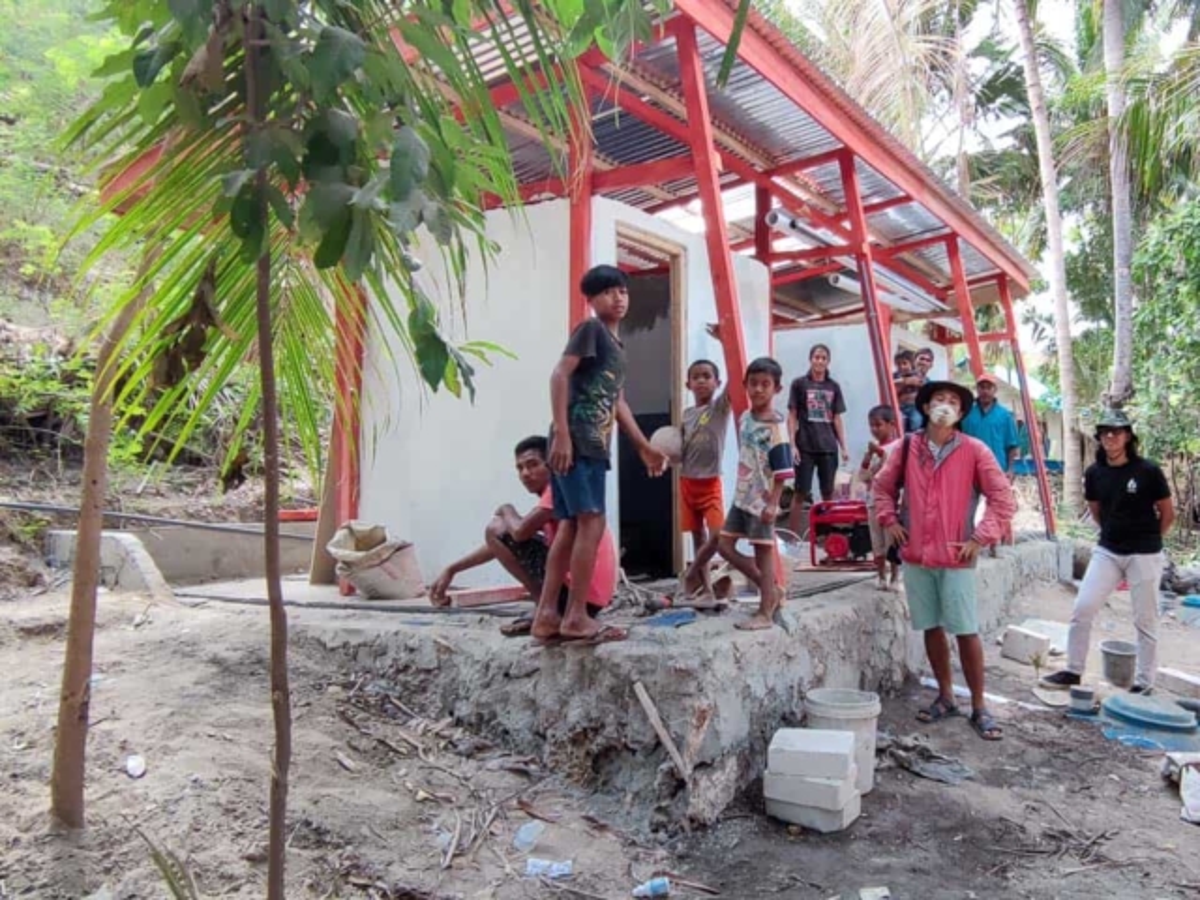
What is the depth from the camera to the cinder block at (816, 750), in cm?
354.9
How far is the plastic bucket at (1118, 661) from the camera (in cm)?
598.4
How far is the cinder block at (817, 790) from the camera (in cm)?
348.2
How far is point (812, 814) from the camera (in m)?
3.51
